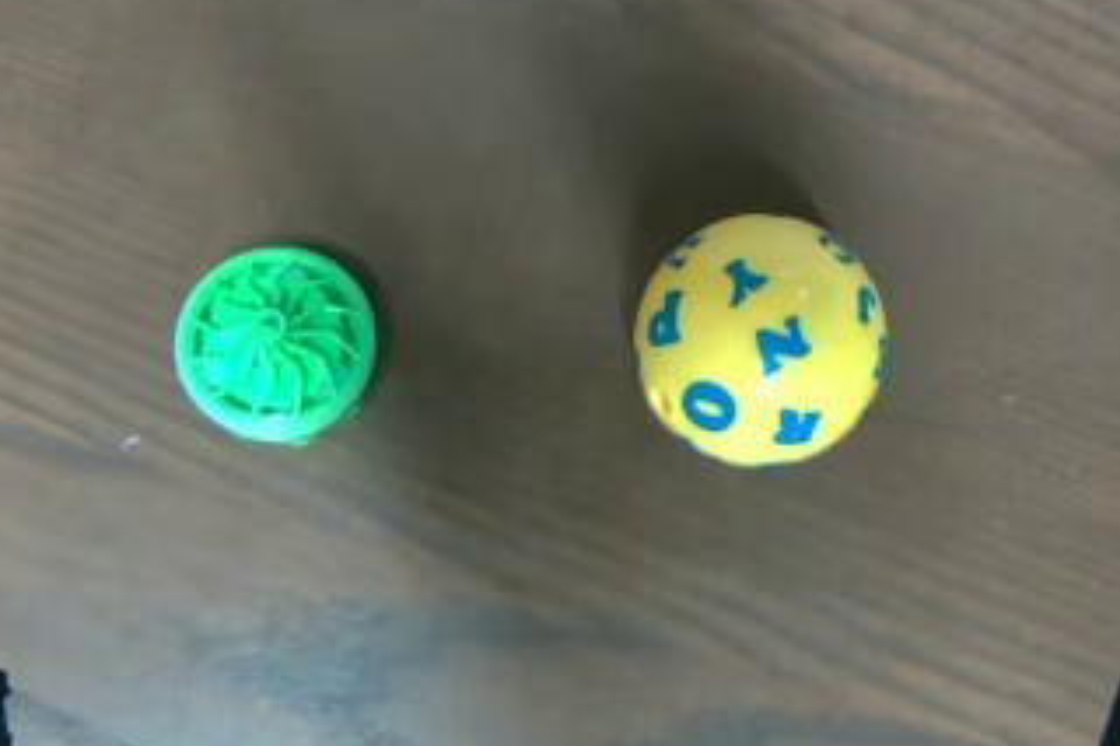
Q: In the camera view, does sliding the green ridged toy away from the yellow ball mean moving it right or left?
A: left
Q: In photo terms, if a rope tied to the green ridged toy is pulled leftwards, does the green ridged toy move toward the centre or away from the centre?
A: away from the centre
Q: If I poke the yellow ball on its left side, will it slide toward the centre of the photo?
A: no
